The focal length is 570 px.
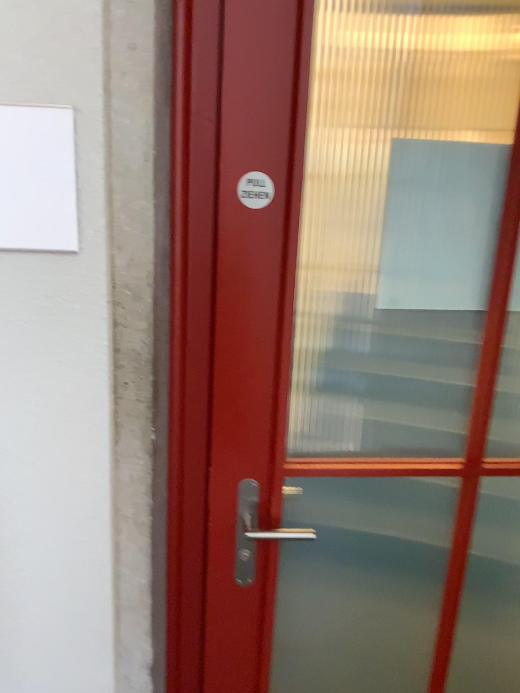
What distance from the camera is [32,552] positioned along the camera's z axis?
40.4 inches

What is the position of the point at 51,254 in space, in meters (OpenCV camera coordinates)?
(-0.32, -0.13, 0.90)

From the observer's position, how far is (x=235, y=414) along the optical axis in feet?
3.47

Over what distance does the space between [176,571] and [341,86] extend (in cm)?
94

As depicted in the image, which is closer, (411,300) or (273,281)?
(273,281)

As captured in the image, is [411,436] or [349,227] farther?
[411,436]

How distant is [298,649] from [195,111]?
3.48 ft

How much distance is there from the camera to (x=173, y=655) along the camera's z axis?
3.91 feet

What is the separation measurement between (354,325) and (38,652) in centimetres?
86

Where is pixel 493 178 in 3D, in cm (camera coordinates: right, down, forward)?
(41, -28, 101)

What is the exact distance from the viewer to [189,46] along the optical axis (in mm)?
916

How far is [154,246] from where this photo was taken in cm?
88

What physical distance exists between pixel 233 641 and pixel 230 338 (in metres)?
0.64

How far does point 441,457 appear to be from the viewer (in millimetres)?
1128

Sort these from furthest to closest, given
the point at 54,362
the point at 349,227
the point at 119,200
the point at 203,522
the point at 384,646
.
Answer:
the point at 384,646 > the point at 203,522 > the point at 349,227 > the point at 54,362 > the point at 119,200

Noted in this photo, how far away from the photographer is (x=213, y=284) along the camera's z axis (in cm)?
100

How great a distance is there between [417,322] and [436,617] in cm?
63

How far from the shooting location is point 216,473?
108 centimetres

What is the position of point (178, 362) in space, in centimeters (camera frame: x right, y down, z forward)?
(-14, 4, 103)

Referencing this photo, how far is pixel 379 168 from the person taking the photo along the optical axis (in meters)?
1.00

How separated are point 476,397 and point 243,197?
0.57 metres

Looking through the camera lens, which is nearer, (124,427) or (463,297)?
(124,427)

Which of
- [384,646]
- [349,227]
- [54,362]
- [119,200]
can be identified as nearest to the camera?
[119,200]
